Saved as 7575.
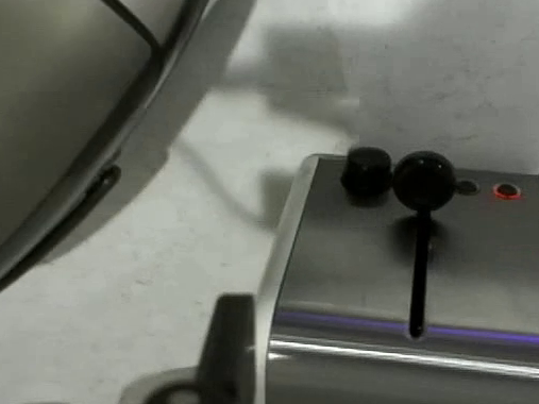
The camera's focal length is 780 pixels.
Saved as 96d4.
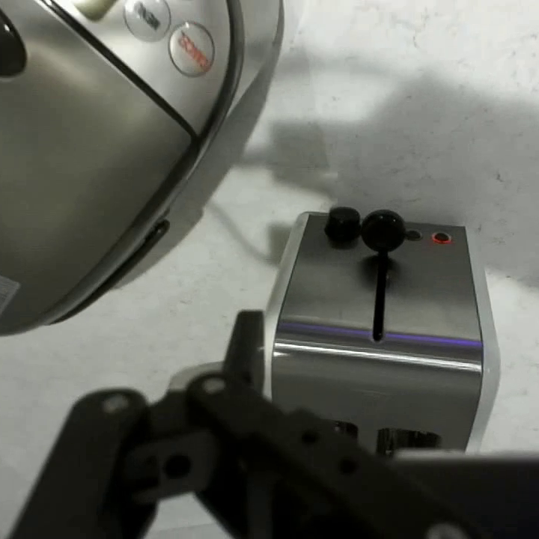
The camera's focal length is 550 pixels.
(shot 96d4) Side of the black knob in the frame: right.
